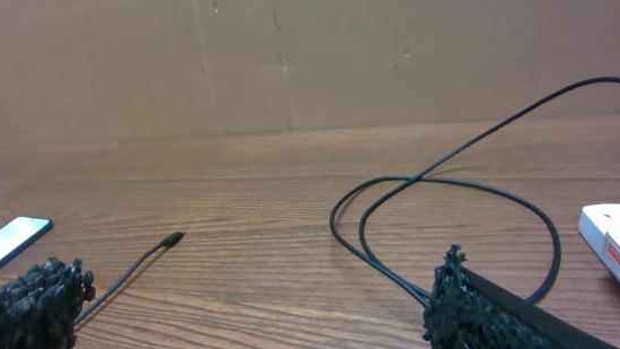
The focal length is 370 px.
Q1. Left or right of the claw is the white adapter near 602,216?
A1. Right, I think.

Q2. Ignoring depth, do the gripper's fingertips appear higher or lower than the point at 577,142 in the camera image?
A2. The gripper's fingertips are lower in the camera image.

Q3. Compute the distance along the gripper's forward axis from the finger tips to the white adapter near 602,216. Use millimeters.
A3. Approx. 187 mm.

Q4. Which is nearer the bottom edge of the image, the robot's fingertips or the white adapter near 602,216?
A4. The robot's fingertips are closer to the bottom edge than the white adapter near 602,216.

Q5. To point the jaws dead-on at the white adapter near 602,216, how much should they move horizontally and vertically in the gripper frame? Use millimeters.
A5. Shift 291 mm to the right and 111 mm down.

